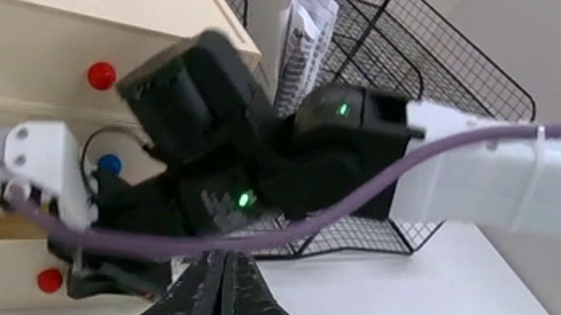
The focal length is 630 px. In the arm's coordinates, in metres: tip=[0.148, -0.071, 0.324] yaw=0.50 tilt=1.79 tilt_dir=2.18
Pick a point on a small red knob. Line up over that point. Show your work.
Small red knob: pixel (100, 73)
Where the gripper would land: below the image
Offset right in the image ≈ -0.041 m
Offset up in the image ≈ 0.274 m
Image right, in the arm's axes = (cos(yaw), sin(yaw)) = (cos(0.50), sin(0.50)) = (0.878, 0.479)
Image up, in the arm's axes = (-sin(yaw), cos(yaw)) = (-0.479, 0.878)
Move = offset right × image right + offset up × image up = -0.041 × (0.878, 0.479) + 0.274 × (-0.479, 0.878) = (-0.167, 0.221) m
New position = tip + move = (0.148, -0.071) + (-0.167, 0.221) = (-0.019, 0.150) m
Length of the move = √((-0.167)² + 0.221²) = 0.277 m
Lined up already (within 0.02 m)? 0.277 ≥ 0.02, so no
